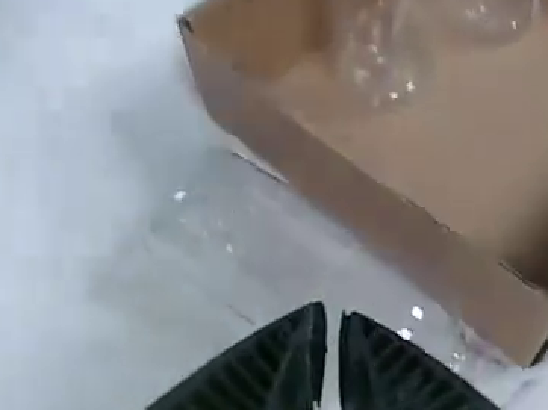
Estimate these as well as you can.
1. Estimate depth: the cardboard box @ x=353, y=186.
203 millimetres
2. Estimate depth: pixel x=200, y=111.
270 millimetres
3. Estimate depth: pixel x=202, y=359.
215 millimetres
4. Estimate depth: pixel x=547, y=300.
159 millimetres
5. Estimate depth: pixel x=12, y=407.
215 millimetres
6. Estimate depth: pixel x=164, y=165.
258 millimetres
